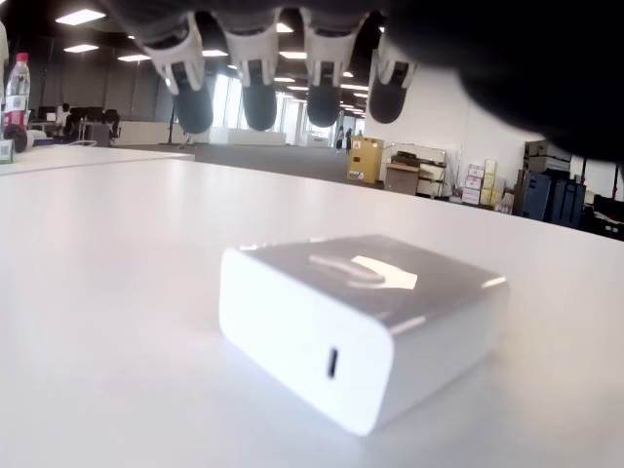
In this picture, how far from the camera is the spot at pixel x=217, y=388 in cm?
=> 9.0 cm
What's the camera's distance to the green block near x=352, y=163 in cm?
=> No green block in view
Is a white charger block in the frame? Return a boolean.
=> True
